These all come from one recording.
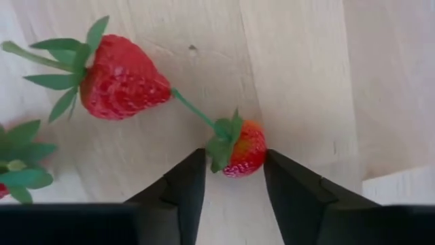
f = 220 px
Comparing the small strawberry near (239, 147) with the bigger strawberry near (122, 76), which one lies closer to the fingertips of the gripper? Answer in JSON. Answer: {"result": "small strawberry"}
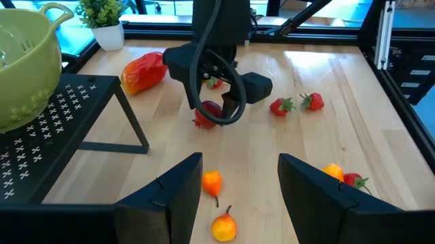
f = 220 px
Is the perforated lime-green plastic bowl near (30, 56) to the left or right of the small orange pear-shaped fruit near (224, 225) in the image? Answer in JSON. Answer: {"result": "left"}
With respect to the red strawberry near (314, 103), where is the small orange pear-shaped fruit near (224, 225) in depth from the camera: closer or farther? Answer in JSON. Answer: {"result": "closer"}
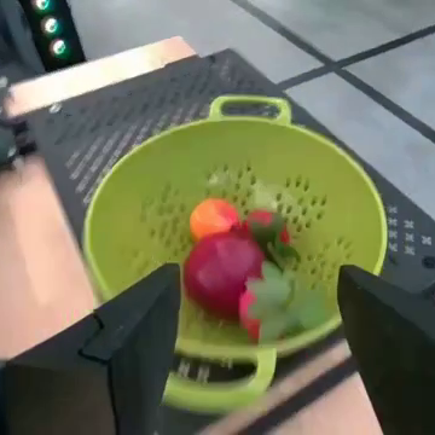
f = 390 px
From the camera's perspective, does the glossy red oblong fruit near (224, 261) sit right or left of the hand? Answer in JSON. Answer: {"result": "left"}
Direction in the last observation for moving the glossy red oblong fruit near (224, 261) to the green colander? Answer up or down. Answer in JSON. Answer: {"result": "up"}
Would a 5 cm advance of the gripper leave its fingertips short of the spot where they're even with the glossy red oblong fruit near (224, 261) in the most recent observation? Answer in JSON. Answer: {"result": true}
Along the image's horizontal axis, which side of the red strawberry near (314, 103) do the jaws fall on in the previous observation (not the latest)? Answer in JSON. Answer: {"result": "left"}
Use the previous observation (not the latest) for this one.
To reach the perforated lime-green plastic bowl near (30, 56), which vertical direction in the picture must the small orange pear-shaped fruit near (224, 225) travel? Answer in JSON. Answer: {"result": "up"}
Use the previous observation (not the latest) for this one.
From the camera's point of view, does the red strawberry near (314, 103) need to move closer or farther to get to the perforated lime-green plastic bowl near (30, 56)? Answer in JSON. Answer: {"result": "closer"}
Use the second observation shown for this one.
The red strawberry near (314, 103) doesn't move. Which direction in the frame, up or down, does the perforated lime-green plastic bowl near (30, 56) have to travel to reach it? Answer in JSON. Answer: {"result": "down"}
